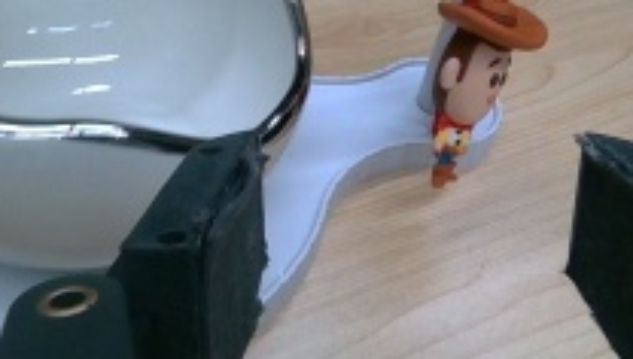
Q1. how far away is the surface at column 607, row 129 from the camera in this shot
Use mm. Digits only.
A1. 318

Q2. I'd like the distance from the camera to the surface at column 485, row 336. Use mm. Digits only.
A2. 233

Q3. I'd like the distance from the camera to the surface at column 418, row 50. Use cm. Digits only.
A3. 34.2

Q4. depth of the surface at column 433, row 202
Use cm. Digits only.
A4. 27.2

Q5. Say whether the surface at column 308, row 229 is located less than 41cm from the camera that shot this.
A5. Yes

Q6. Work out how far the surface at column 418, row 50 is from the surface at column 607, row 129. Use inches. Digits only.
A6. 4.1

